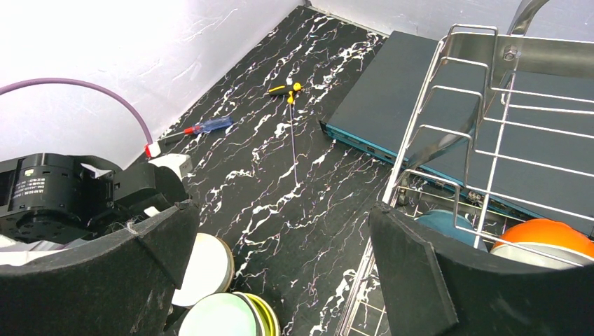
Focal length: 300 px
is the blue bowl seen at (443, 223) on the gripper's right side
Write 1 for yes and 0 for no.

1

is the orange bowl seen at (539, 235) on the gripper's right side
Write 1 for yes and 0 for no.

1

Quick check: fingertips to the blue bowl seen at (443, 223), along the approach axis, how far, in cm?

11.0 centimetres

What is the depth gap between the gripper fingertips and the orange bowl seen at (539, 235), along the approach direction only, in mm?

86 millimetres

